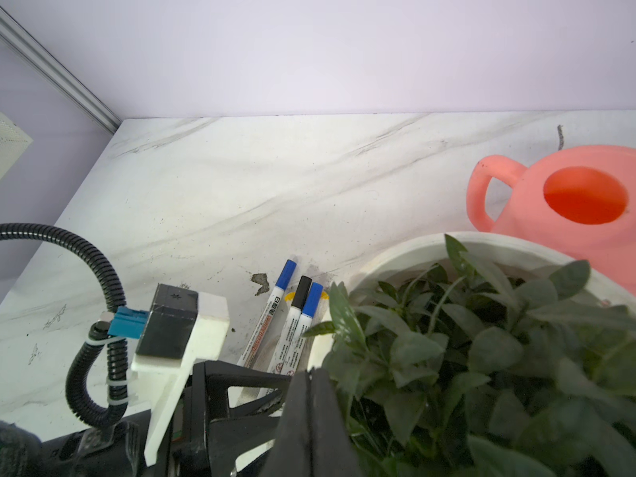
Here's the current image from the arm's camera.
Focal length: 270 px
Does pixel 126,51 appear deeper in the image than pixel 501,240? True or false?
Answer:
True.
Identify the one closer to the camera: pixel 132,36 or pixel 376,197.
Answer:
Pixel 376,197 sits closer.
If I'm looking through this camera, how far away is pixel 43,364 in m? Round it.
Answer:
Somewhere near 0.39m.
